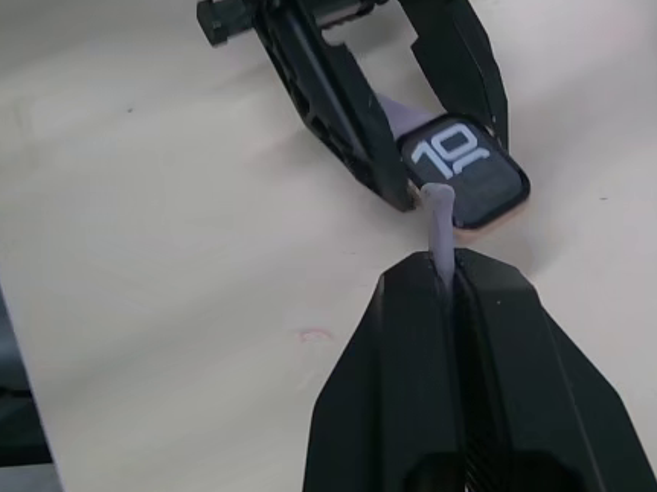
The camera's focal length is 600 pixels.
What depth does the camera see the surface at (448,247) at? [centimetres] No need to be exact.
9 cm
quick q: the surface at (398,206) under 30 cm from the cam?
Yes
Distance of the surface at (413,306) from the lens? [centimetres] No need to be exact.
7 cm
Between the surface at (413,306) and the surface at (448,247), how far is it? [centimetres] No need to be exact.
2 cm
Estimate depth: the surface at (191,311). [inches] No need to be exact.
8 in
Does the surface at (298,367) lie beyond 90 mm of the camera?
Yes
